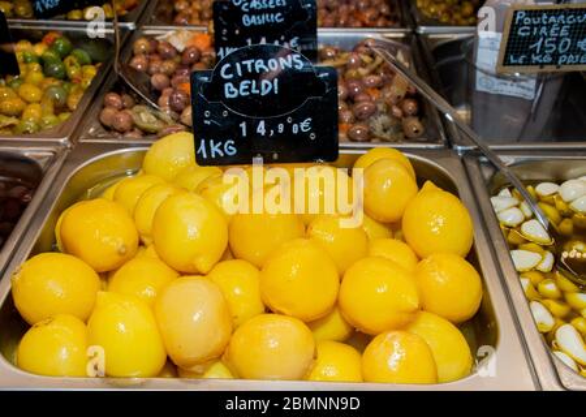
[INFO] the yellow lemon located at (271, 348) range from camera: 25 inches
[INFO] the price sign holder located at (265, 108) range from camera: 29 inches
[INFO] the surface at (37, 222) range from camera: 32 inches
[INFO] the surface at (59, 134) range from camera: 36 inches
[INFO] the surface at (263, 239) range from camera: 28 inches
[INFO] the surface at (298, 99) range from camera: 29 inches
